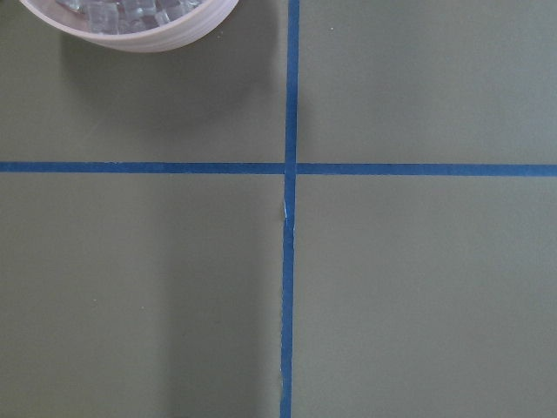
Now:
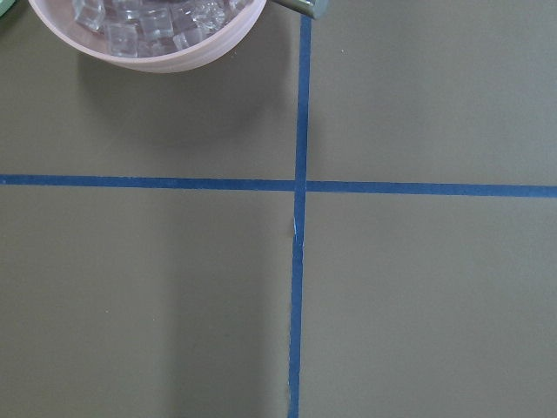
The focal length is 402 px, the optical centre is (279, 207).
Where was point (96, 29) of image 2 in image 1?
[76, 9]
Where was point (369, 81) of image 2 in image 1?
[360, 59]
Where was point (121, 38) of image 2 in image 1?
[102, 17]
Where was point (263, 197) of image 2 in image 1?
[252, 180]
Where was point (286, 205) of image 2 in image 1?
[276, 188]
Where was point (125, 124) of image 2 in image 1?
[110, 107]
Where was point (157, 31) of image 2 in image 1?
[140, 10]
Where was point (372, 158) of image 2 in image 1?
[363, 138]
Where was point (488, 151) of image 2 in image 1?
[483, 130]
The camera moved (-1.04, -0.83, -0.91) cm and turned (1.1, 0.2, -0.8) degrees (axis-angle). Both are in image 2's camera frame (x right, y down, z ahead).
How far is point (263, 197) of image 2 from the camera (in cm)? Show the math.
In image 1: (252, 180)
Lens distortion: small
Without the rotation = (252, 180) rotated by (-1.1, -0.2, 0.8) degrees = (251, 187)
Disparity in x = 251 - 263 = -12 px
Pixels from centre = 251 - 279 = -28 px
Depth = (focal length * move right - pixels from centre * move ahead) / disparity = (402 * (-1.04) - (-28) * (-0.91)) / (-12) = (-418.08 - 25.48) / (-12) = -443.56 / (-12) = 37.0 cm
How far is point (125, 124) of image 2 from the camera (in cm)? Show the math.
In image 1: (110, 107)
Lens distortion: small
Without the rotation = (110, 107) rotated by (-1.1, -0.2, 0.8) degrees = (110, 113)
Disparity in x = 110 - 125 = -15 px
Pixels from centre = 110 - 279 = -169 px
Depth = (focal length * move right - pixels from centre * move ahead) / disparity = (402 * (-1.04) - (-169) * (-0.91)) / (-15) = (-418.08 - 153.79) / (-15) = -571.87 / (-15) = 38.1 cm
